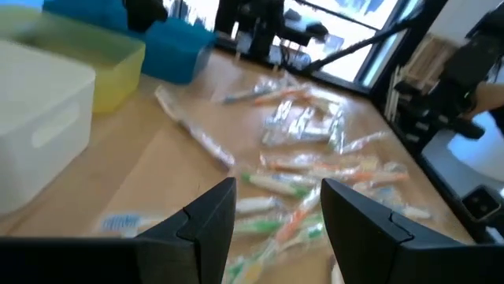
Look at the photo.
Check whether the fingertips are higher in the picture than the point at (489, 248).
Yes.

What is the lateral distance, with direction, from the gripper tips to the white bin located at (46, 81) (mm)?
For the white bin located at (46, 81): 191 mm left.

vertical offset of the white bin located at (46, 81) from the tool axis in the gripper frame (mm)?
The TCP, moving up or down in the gripper's frame to center on the white bin located at (46, 81), needs to go 32 mm up.

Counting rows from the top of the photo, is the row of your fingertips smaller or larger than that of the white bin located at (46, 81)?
The row number is larger for the fingertips.

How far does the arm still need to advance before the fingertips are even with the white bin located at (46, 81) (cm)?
Still 12.7 cm.

